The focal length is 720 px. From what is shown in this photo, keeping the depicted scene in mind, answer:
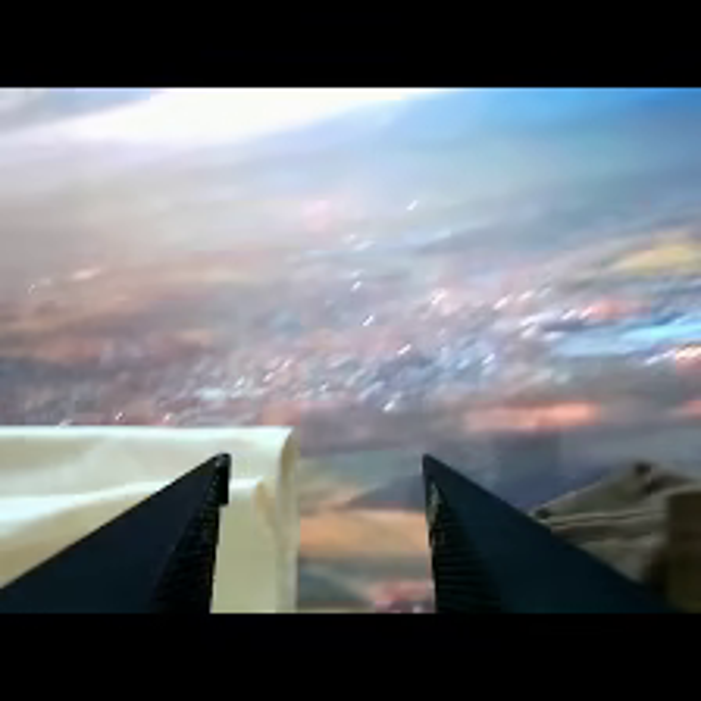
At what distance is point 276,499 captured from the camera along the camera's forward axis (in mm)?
352

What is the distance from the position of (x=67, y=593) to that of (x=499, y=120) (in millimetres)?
319

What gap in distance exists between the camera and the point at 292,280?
37.5 centimetres

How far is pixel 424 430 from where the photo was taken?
35.6 cm

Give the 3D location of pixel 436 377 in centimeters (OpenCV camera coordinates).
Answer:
(6.5, -0.6, 35.6)

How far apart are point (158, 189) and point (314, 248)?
9.6 centimetres

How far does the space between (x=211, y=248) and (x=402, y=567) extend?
0.19 m

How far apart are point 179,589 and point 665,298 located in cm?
28.6

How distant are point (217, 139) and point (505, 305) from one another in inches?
6.92

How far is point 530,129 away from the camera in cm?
34.5

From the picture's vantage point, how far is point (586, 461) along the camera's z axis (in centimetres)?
33.6

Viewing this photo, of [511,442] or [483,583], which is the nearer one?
[483,583]

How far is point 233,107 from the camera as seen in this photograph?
38.1 cm

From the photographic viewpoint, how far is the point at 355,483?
363 millimetres

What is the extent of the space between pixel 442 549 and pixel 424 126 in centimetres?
26.8

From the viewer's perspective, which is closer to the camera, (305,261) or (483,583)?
(483,583)

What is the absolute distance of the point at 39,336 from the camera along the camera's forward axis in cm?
40.8

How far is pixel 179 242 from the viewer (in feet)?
1.28

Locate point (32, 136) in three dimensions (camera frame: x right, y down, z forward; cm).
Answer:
(-15.6, -14.6, 41.3)

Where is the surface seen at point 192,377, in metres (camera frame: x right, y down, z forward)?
(-0.060, -0.007, 0.386)
